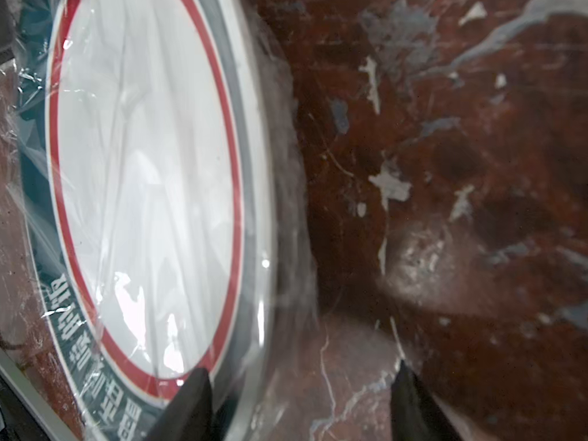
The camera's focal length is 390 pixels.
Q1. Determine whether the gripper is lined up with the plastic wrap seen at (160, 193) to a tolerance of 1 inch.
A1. No.

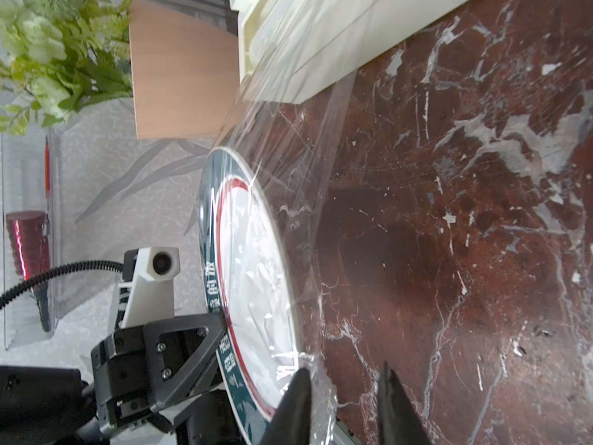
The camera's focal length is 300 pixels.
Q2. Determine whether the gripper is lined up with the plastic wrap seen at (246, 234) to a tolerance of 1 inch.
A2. No.

